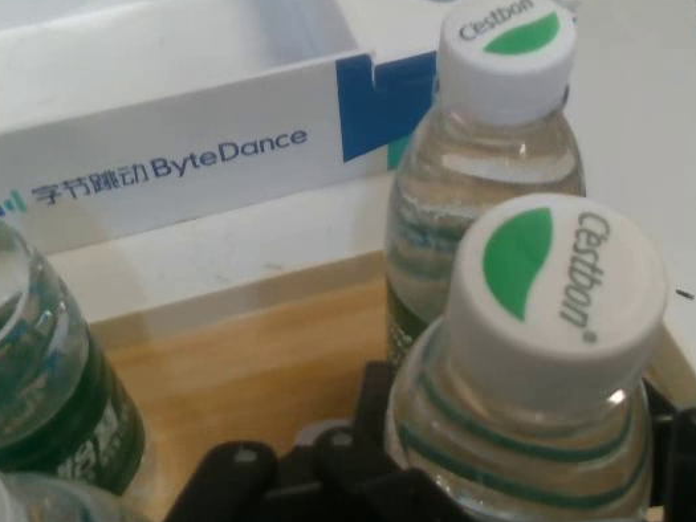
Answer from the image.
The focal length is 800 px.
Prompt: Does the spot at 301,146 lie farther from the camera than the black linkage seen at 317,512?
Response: Yep.

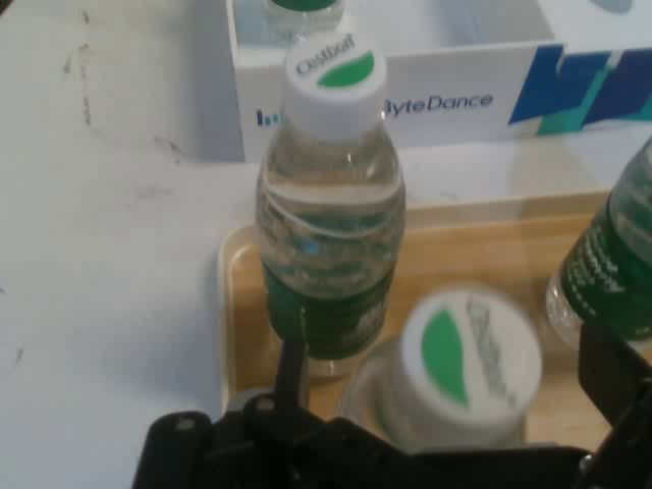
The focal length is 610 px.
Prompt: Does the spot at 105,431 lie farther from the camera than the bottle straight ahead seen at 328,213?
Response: Yep.

